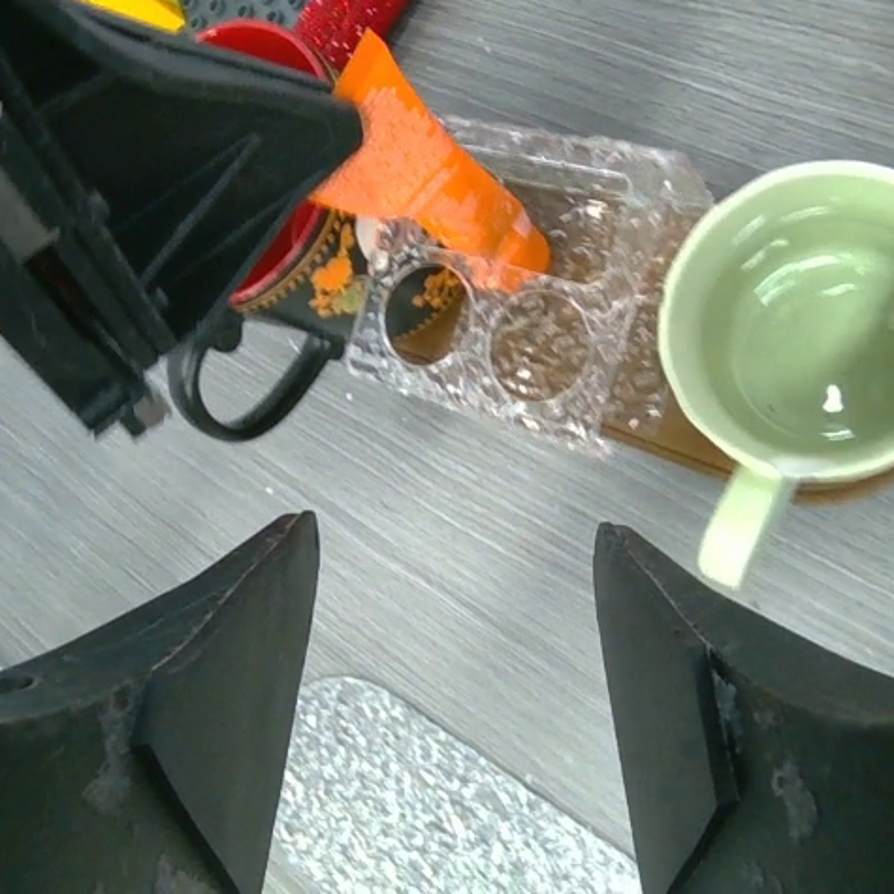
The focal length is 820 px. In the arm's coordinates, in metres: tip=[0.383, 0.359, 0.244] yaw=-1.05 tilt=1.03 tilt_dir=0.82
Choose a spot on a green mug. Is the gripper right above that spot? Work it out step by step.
Green mug: at (829, 305)
Spot straight below the gripper: (692, 523)
Error right in the picture ≈ 0.058 m
Error up in the picture ≈ 0.082 m
Picture right, in the arm's axes = (cos(yaw), sin(yaw)) = (cos(-1.05), sin(-1.05)) = (0.498, -0.867)
Picture up, in the arm's axes = (-sin(yaw), cos(yaw)) = (0.867, 0.498)
Move = error right × picture right + error up × picture up = 0.058 × (0.498, -0.867) + 0.082 × (0.867, 0.498) = (0.100, -0.009) m
Target = tip + move = (0.383, 0.359) + (0.100, -0.009) = (0.483, 0.350) m
Length of the move = √(0.100² + (-0.009)²) = 0.100 m
Lined up (within 0.02 m)? 0.100 ≥ 0.02, so no
